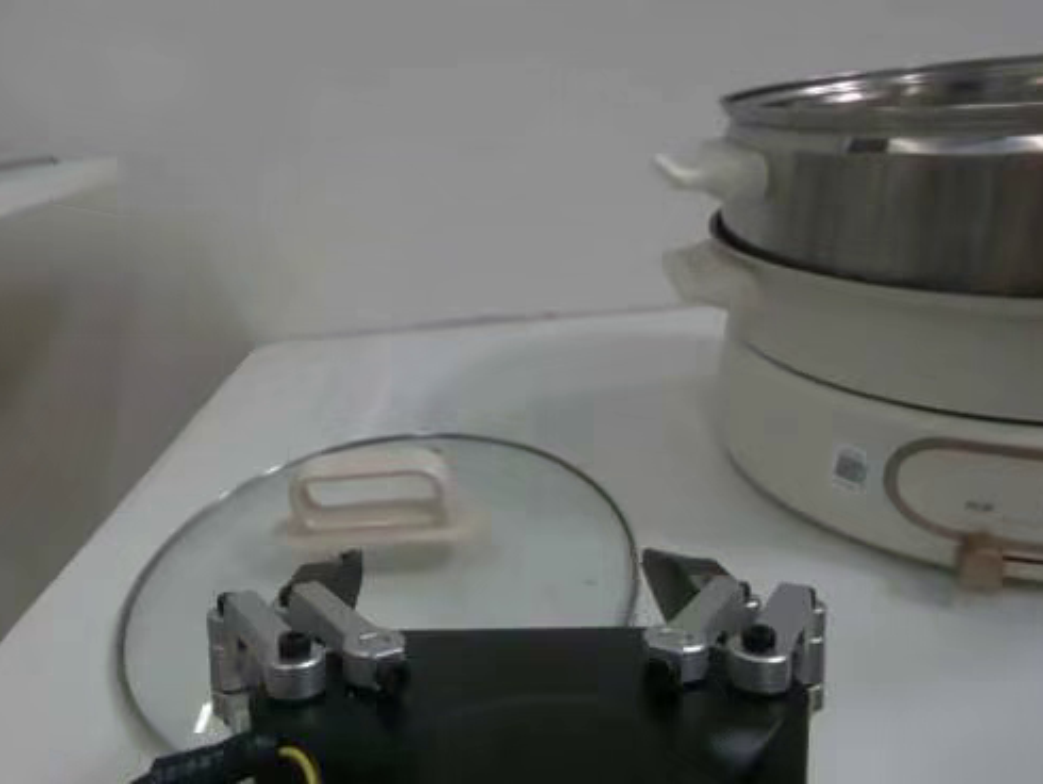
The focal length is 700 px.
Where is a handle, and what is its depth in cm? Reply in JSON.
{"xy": [724, 173], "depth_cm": 35.0}
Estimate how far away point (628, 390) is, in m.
0.568
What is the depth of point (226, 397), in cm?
64.6
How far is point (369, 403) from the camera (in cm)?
59.8
